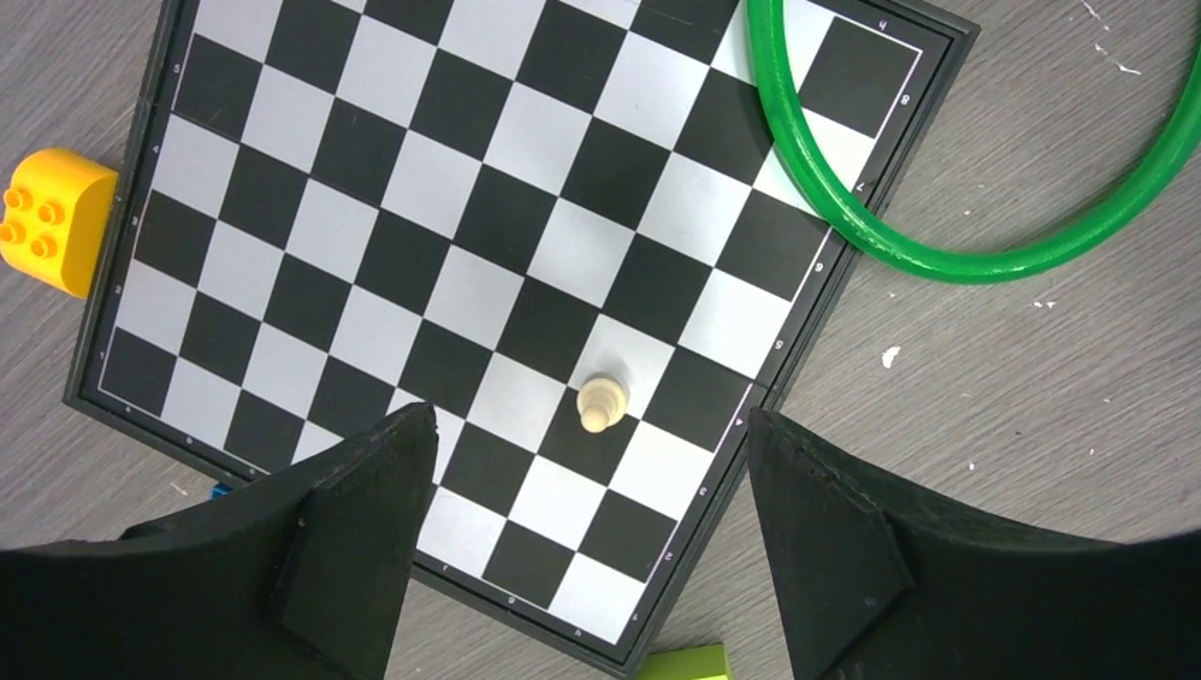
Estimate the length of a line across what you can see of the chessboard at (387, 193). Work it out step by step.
Real size ≈ 31.3 cm
Endpoints: (148, 74), (784, 392)
Size in pixels = √((784 − 148)² + (392 − 74)²) = 711 px
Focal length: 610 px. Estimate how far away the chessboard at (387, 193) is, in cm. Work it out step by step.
Depth = focal length × real size ÷ size in pixels = 610 × 31.3 ÷ 711 = 26.9 cm
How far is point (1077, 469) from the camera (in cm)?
26.9
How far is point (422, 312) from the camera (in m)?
0.273
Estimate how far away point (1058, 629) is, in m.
0.052
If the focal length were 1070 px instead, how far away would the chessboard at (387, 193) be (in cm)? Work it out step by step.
Depth = focal length × real size ÷ size in pixels = 1070 × 31.3 ÷ 711 = 47.1 cm
